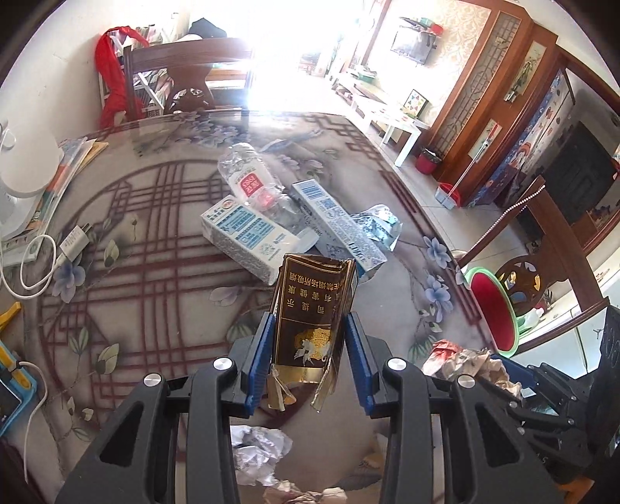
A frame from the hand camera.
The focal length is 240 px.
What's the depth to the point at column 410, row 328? 27.0 cm
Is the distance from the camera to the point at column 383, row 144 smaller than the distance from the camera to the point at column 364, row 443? no
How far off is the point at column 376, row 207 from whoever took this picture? 30.9 cm
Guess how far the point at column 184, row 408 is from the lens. 6.1 cm
